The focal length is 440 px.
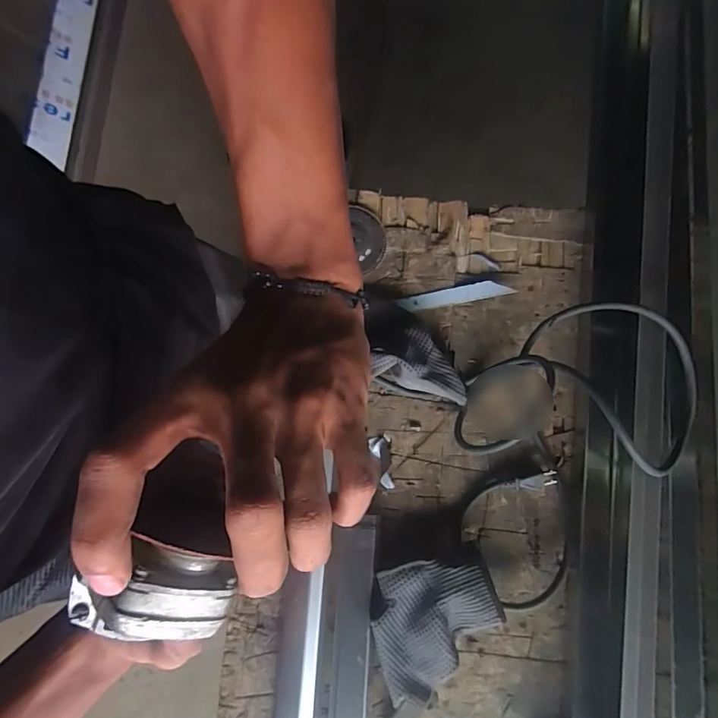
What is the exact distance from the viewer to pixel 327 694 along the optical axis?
0.476 m

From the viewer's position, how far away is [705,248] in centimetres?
56.1

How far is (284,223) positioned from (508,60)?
1.441 metres

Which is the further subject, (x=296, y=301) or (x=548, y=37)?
(x=548, y=37)

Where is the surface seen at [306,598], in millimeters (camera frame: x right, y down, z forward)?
(-58, 264, 488)

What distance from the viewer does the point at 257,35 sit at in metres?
0.192

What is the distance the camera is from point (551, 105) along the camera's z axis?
1.369 meters

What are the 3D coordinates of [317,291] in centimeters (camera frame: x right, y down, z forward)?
(-2.1, -3.4, 22.4)

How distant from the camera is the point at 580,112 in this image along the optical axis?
1.365 m

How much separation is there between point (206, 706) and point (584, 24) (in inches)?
82.41

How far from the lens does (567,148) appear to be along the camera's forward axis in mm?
1427

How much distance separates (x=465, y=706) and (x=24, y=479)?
0.485m

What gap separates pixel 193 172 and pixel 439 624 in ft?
5.041

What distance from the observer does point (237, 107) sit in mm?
203

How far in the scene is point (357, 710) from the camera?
0.455 m

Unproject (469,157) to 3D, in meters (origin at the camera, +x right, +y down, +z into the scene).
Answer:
(0.376, -0.686, 1.505)

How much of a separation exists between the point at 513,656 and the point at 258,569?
46.1 centimetres

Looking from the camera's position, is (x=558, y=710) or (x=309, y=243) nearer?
(x=309, y=243)

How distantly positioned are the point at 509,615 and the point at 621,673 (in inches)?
4.65

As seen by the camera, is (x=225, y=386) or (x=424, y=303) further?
(x=424, y=303)

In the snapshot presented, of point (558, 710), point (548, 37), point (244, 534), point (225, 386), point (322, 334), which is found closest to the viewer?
point (244, 534)

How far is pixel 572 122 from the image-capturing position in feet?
4.515

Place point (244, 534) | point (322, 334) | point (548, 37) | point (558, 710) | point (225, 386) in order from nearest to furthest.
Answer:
point (244, 534)
point (225, 386)
point (322, 334)
point (558, 710)
point (548, 37)
